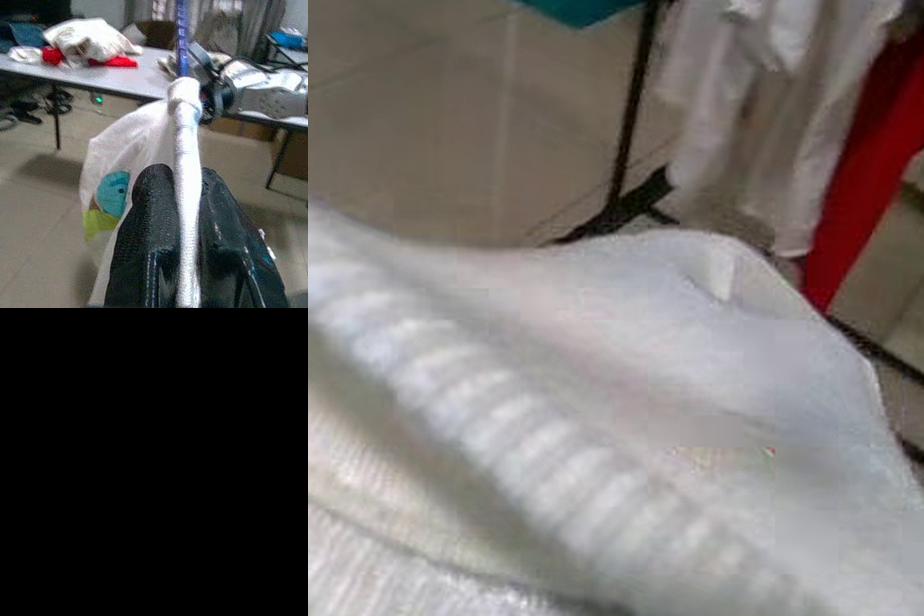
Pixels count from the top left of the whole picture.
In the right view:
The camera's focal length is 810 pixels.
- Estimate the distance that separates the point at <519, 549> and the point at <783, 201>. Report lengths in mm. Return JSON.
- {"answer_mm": 901}
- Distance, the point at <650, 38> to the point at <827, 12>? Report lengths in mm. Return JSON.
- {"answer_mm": 327}
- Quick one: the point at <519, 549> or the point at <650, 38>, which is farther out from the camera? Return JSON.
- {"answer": "point at <650, 38>"}
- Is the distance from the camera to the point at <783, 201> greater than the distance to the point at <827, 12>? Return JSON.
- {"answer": true}
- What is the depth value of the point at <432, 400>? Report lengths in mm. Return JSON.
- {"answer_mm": 83}
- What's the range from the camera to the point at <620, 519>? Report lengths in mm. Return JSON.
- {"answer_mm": 79}
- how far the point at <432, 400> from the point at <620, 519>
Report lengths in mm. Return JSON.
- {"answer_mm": 23}
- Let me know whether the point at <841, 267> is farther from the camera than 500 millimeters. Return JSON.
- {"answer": true}
